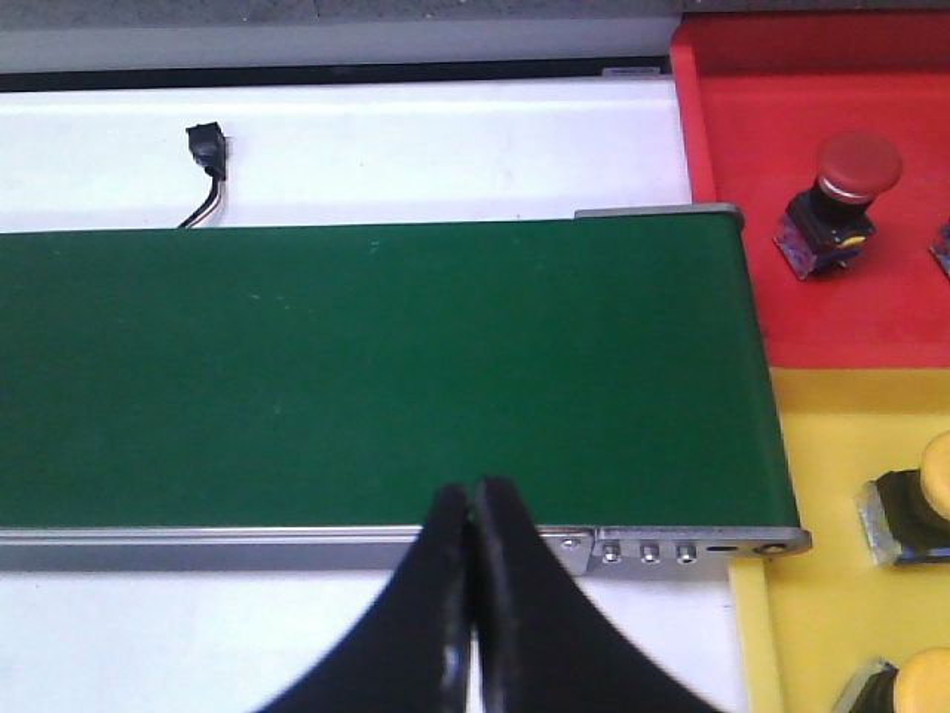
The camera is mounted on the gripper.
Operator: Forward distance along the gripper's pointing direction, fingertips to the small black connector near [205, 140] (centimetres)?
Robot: Roughly 38.3 cm.
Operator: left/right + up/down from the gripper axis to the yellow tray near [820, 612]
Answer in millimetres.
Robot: Right by 148 mm, down by 153 mm.
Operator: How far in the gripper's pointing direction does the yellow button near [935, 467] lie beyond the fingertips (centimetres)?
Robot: Roughly 14.4 cm.
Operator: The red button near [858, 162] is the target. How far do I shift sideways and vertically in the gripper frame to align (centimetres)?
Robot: Right by 17.6 cm, up by 2.7 cm.
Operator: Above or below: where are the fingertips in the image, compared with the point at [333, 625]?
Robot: Above.
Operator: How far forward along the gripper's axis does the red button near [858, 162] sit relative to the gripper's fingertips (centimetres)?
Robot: Roughly 25.4 cm.
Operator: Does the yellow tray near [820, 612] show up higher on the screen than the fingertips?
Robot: Nope.
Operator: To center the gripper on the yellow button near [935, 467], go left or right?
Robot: Right.
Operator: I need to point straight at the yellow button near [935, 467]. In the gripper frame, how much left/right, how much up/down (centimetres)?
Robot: Right by 16.9 cm, down by 7.0 cm.
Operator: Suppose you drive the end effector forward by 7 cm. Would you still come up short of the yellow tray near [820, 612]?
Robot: Yep.
